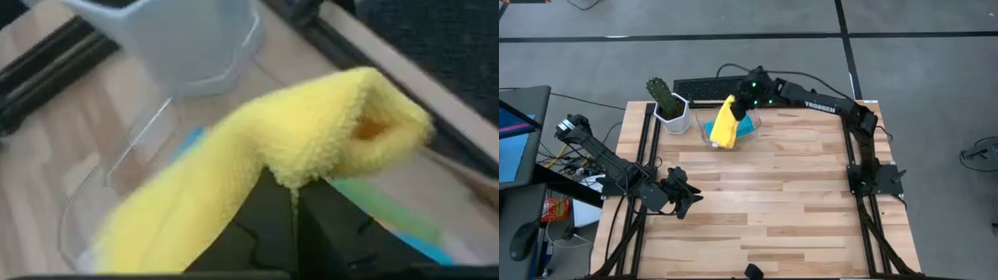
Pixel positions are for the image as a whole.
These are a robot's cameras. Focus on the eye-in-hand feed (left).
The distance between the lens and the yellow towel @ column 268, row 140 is 0.10 meters.
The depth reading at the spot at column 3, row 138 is 0.47 meters.
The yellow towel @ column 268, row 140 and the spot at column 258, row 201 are 0.02 meters apart.
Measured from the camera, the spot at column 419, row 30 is 0.90 meters away.
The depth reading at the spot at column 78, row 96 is 0.46 meters.
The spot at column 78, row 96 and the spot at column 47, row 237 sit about 0.15 meters from each other.
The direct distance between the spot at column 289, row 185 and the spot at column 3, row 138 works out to 0.47 meters.
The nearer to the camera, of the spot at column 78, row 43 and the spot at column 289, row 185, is the spot at column 289, row 185.
